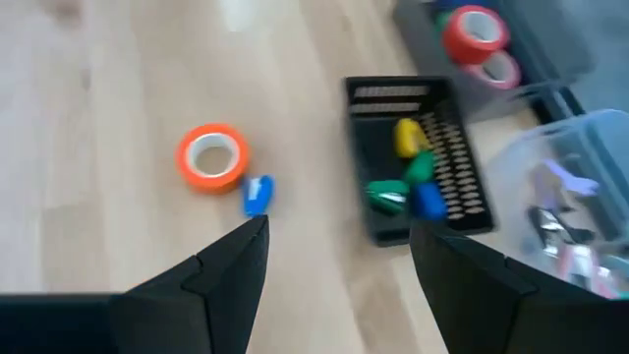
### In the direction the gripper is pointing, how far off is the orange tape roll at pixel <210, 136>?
7.3 inches.

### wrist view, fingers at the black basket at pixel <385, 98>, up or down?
Up.

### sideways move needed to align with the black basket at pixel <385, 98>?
Right 2.4 inches.

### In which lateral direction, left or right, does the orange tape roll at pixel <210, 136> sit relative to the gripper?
Left.

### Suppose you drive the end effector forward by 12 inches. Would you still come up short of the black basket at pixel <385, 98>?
Nope.

